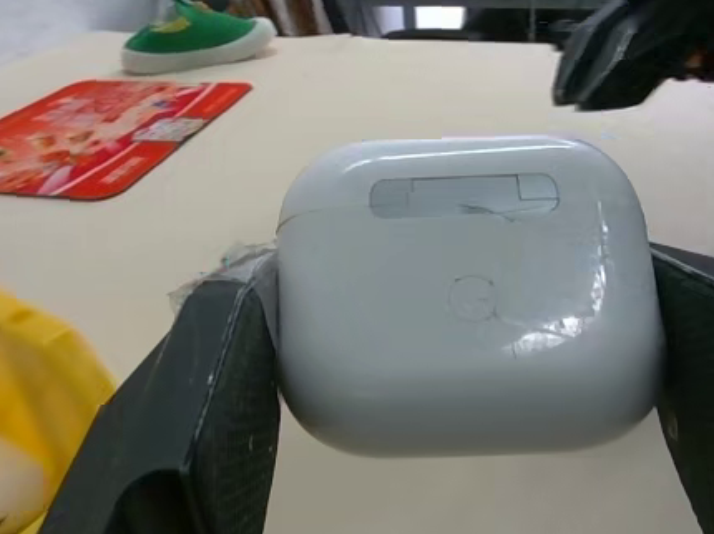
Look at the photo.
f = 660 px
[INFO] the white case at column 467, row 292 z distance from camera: 0.086 m
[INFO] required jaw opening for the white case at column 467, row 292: 0.050 m
